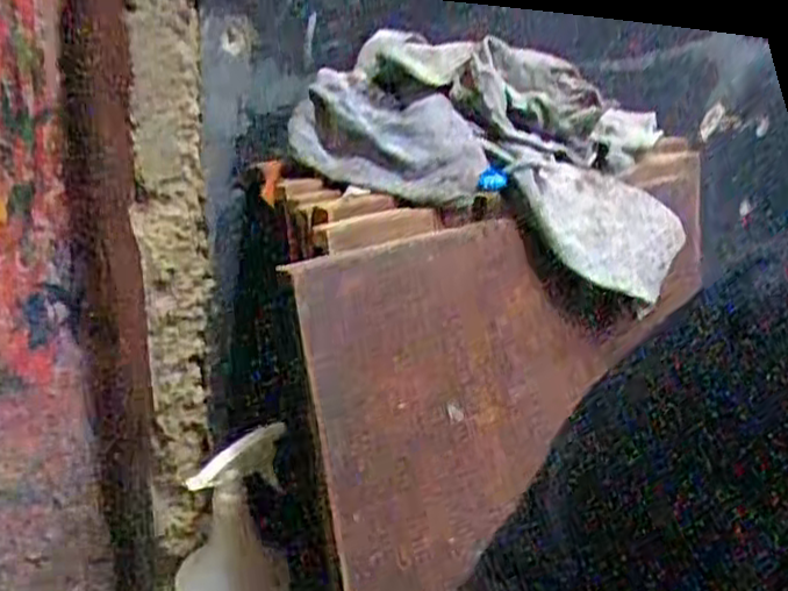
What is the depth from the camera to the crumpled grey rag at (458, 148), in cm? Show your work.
Edge pixels: (309, 85), (686, 236)
Physical size parallel to the image plane: about 31.6 cm
Size in pixels = sqrt((686 - 309)^2 + (236 - 85)^2) = 406 px
Focal length: about 830 px
Depth = focal length * physical size / size in pixels = 830 * 31.6 / 406 = 64.6 cm
